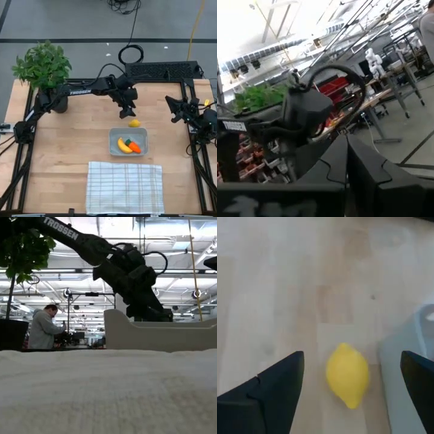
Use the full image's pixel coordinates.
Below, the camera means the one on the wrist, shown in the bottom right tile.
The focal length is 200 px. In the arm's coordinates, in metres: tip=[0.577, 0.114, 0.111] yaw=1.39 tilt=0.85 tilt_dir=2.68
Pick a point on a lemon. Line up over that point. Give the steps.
Lemon: at (347, 375)
Where the gripper would land: (315, 389)
Gap right in the image: about 0.021 m
Gap up in the image: about 0.009 m
Image right, in the arm's axes = (cos(yaw), sin(yaw)) = (cos(1.39), sin(1.39)) = (0.180, 0.984)
Image up, in the arm's axes = (-sin(yaw), cos(yaw)) = (-0.984, 0.180)
Move = gap right * image right + gap up * image up = 0.021 * (0.180, 0.984) + 0.009 * (-0.984, 0.180) = (-0.005, 0.022) m
Goal = tip + move = (0.577, 0.114) + (-0.005, 0.022) = (0.572, 0.136) m
Distance to move = sqrt((-0.005)^2 + 0.022^2) = 0.023 m
Lined up before moving (within 0.02 m)? 0.023 >= 0.02, so no
